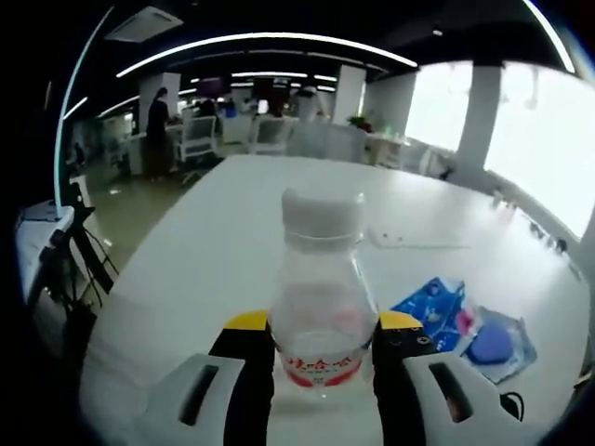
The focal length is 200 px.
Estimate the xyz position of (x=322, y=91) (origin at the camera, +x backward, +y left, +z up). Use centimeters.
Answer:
(-460.5, -16.4, 386.0)

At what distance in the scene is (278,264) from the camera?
28.5cm

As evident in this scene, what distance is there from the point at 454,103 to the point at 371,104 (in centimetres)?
321.0

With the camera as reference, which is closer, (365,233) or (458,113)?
(365,233)

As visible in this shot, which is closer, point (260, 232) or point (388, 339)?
point (388, 339)

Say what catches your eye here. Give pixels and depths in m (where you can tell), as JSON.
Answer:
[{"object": "blue pouch", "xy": [435, 302], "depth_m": 0.191}, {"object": "standing person", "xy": [156, 125]}, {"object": "tripod", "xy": [92, 260]}, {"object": "thin pale sheet", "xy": [414, 241], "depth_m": 0.383}, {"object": "clear plastic bottle", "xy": [322, 297]}, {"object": "white table", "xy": [232, 232], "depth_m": 0.332}]

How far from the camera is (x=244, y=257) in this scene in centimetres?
28.4

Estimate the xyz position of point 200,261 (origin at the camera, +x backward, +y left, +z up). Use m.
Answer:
(-0.261, 0.177, -0.051)

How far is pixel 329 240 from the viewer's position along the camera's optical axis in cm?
6.8

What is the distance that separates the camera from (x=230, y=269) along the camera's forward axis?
0.260m

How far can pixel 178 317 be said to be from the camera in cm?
17.7

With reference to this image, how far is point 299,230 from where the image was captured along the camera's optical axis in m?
0.069

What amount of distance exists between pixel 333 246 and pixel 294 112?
249.9 cm

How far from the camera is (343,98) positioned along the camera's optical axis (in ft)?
14.798

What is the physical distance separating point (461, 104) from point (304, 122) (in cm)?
293.9

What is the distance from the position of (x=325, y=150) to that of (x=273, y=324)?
3.860 ft

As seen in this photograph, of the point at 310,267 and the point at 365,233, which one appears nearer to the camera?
the point at 310,267

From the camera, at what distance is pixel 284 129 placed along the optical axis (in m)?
1.638
